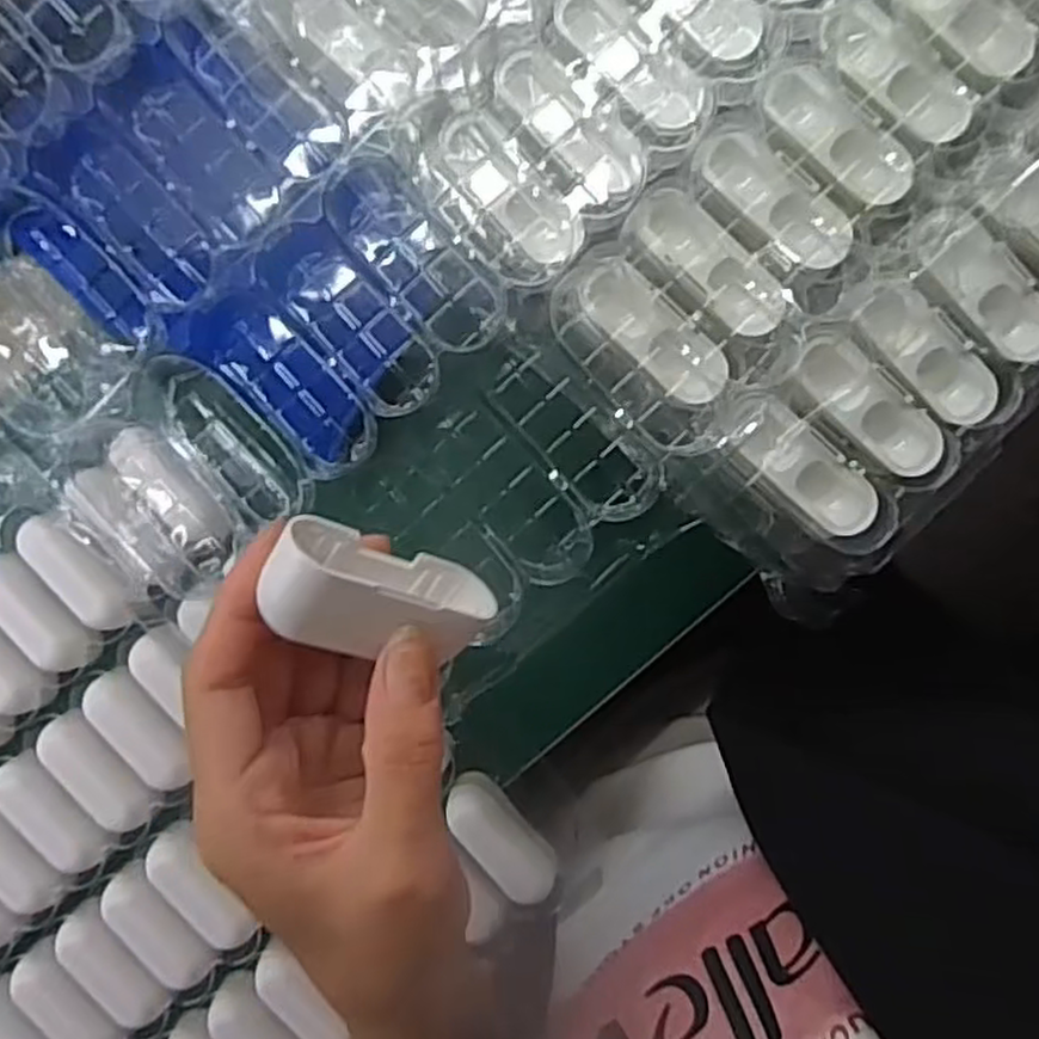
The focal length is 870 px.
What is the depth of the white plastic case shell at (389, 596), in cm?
23.6
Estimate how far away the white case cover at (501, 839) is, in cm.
40.0
